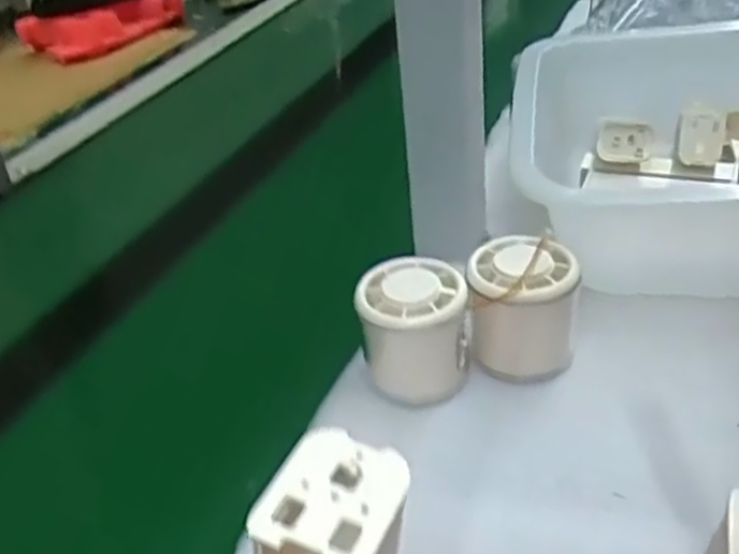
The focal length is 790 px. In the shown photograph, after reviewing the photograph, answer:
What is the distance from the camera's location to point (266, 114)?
117.8cm

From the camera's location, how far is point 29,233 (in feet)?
2.39

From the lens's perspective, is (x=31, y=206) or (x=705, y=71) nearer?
(x=705, y=71)

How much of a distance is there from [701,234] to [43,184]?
60.0 cm

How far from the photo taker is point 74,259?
77.1 centimetres

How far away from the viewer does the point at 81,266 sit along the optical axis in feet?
2.54

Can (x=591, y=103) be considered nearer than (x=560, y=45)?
No

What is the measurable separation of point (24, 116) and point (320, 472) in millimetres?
1049

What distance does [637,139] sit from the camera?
0.52 m

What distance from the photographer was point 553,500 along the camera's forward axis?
0.36 metres

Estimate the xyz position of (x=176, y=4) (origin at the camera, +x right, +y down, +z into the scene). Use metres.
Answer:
(-0.257, -0.362, 1.041)

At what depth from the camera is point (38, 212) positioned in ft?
2.43

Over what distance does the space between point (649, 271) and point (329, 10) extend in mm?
898

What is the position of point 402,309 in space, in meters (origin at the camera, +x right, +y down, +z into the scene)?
(0.016, 0.016, 0.390)

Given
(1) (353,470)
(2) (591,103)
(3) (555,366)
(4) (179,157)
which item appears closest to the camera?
(1) (353,470)

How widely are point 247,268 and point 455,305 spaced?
20.72 inches

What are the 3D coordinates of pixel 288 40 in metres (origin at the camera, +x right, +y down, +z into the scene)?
(-0.120, -0.349, 1.156)

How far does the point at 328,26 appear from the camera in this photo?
1238mm

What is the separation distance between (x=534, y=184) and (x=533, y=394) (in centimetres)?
11.3

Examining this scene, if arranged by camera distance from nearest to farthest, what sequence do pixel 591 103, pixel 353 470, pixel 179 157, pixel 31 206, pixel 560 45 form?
1. pixel 353 470
2. pixel 560 45
3. pixel 591 103
4. pixel 31 206
5. pixel 179 157

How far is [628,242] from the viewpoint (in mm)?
428

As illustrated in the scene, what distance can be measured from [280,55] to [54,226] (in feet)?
1.72

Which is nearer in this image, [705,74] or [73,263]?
[705,74]
